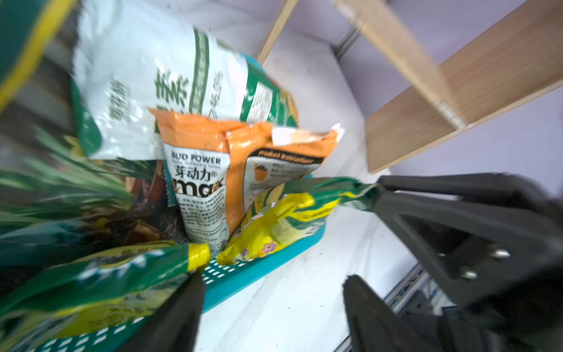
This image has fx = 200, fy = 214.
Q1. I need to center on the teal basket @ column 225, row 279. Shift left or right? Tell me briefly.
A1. I'm going with left.

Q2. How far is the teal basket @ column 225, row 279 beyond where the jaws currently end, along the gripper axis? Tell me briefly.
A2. About 4.7 cm, forward only.

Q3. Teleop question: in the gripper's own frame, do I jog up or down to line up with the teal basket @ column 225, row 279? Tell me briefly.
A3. The gripper should go down.

